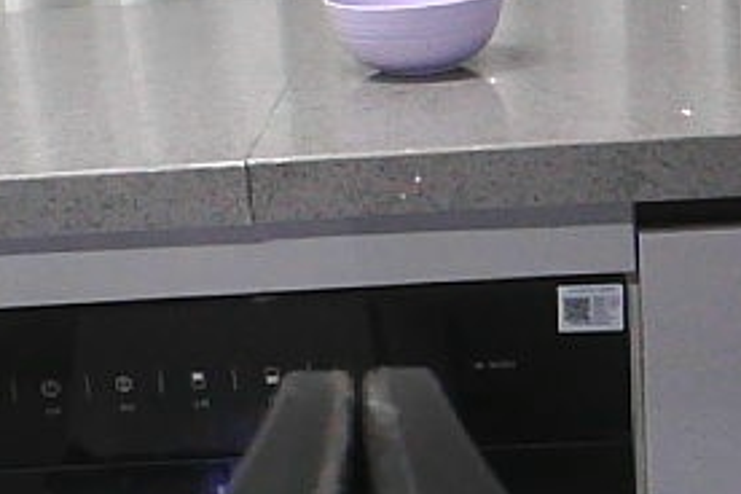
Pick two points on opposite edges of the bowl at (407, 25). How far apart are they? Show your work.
Physical size ≈ 11.4 cm
Endpoints: (334, 25), (495, 25)
Size in the image = 495 - 334 = 161 px
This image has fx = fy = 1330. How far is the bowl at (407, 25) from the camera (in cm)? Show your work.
Depth = focal length × physical size / size in the image = 1330 × 11.4 / 161 = 94.2 cm
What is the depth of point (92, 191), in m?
0.78
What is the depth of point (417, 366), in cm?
81.8
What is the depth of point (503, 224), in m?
0.79
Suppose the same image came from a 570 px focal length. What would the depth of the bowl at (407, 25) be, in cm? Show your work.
Depth = focal length × physical size / size in the image = 570 × 11.4 / 161 = 40.4 cm
